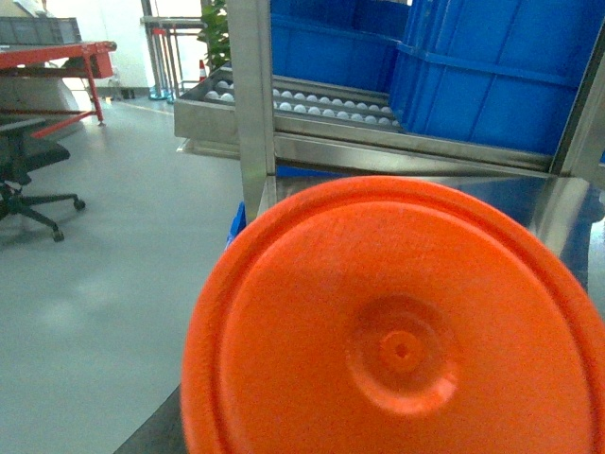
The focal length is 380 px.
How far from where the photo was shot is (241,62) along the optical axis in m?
0.629

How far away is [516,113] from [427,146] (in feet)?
0.669

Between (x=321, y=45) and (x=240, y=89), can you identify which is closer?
(x=240, y=89)

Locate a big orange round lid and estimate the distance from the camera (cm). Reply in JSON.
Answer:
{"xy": [402, 351], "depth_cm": 7.7}

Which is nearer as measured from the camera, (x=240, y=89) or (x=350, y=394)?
(x=350, y=394)

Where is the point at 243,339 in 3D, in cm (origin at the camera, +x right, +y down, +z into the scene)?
(-1.4, 2.1, 7.6)

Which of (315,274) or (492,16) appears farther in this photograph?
(492,16)

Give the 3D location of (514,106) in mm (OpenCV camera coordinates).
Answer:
(419, -265, 774)

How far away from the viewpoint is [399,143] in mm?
764

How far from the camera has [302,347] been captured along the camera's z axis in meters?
0.076

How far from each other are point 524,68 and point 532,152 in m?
0.170

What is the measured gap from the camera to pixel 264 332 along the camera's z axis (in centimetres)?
7.7

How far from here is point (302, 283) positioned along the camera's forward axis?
0.079 meters

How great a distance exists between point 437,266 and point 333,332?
0.026 meters

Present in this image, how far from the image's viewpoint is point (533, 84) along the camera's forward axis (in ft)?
2.456

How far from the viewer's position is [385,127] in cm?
93.4

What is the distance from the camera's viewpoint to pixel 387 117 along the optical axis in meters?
1.034

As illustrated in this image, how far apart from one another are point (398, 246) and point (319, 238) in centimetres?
1.7
